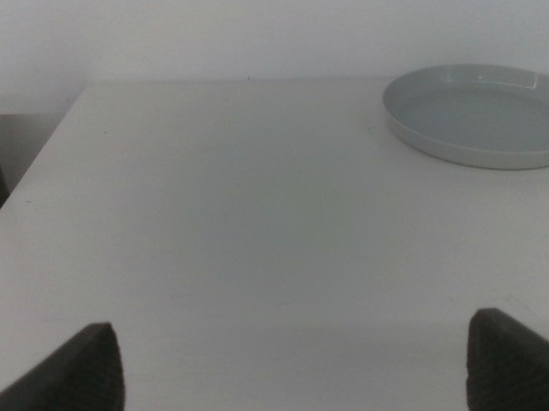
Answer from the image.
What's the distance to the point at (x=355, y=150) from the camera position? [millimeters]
492
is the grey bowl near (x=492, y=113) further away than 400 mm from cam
Yes.
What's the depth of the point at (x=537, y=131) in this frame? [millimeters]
504
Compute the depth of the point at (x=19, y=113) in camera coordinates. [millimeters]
654
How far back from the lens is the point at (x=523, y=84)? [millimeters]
572
